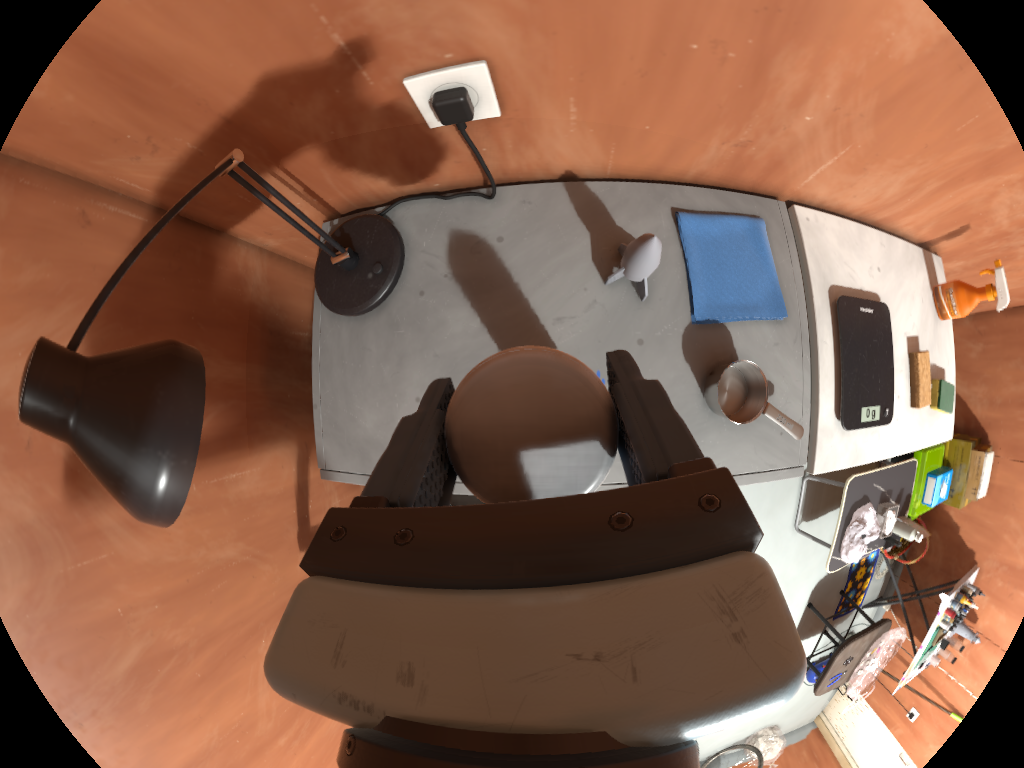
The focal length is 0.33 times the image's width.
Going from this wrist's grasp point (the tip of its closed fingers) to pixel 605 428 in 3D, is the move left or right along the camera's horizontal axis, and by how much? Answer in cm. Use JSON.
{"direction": "right", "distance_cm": 2.3}

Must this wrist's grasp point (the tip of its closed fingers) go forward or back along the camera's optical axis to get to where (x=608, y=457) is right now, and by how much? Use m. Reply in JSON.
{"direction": "back", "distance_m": 0.040}

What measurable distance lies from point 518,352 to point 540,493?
5.1 centimetres

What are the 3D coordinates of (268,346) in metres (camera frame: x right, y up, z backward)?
(-0.530, 0.082, -0.603)

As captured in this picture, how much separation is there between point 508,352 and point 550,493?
52mm

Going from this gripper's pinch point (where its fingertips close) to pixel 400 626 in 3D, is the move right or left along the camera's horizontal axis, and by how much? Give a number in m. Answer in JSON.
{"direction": "left", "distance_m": 0.027}

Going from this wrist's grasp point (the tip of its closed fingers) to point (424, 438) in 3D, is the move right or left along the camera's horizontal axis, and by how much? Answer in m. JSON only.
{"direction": "left", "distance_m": 0.039}

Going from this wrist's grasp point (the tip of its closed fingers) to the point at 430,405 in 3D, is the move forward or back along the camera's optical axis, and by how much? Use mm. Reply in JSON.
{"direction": "back", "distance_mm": 22}

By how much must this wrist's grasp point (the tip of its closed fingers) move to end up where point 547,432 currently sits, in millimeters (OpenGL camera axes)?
(3, -13, 38)

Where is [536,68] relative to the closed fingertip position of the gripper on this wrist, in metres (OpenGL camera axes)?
(0.014, 0.307, -0.072)

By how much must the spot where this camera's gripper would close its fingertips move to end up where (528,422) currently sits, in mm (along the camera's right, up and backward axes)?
(-3, -10, 37)

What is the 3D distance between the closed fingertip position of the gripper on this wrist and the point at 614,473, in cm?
32.5

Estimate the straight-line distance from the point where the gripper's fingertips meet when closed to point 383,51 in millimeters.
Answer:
329

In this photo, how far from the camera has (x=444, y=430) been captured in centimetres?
13.3

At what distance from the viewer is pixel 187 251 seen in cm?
36.5

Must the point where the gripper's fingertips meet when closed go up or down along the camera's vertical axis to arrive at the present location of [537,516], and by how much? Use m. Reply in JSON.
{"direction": "down", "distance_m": 0.022}

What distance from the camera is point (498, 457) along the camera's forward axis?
11.8 cm

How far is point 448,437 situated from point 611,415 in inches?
2.31

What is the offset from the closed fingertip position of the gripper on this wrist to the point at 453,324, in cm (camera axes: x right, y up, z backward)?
(-9.0, 8.5, -30.4)

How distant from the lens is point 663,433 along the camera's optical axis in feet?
0.29
